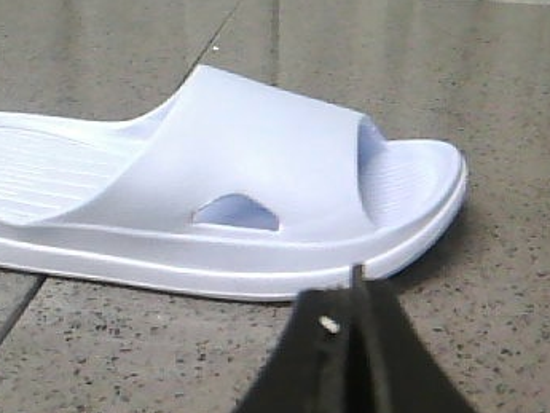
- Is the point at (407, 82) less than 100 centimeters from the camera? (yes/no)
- Yes.
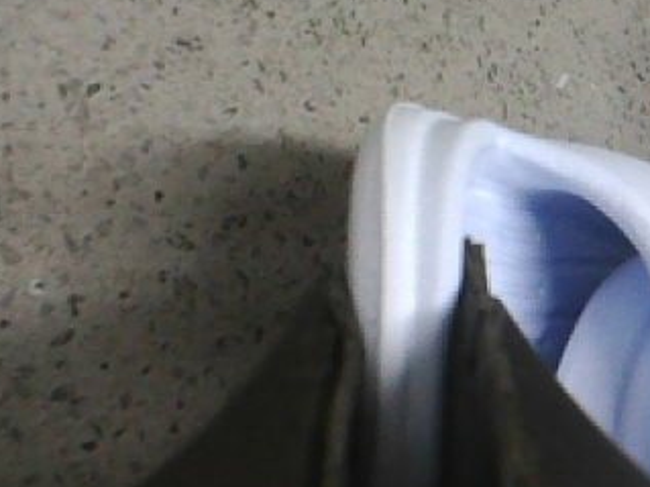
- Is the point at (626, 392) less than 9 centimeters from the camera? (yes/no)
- No.
